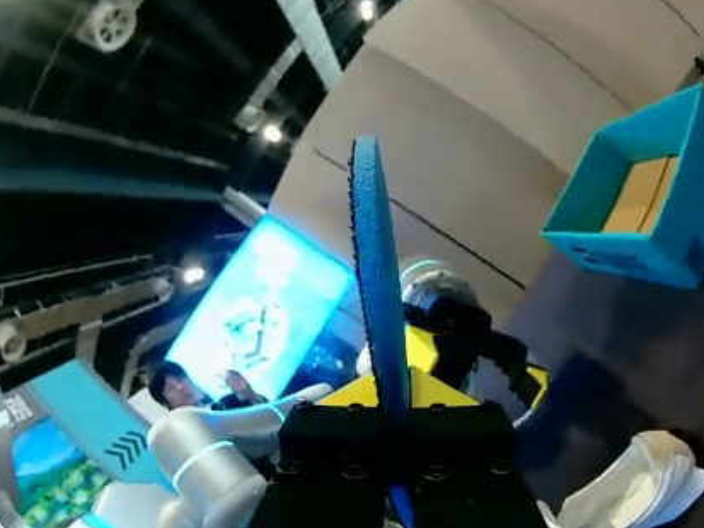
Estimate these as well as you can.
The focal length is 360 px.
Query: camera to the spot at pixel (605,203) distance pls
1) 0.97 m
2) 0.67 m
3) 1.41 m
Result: 2)
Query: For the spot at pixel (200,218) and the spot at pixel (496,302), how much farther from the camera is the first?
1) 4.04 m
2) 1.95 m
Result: 1)
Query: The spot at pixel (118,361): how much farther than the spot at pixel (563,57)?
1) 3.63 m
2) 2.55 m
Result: 1)
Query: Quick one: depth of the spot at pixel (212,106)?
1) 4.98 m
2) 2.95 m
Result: 1)
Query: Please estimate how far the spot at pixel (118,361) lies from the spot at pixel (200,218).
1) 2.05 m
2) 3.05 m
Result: 2)
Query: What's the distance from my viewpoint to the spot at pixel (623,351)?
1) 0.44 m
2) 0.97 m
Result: 1)
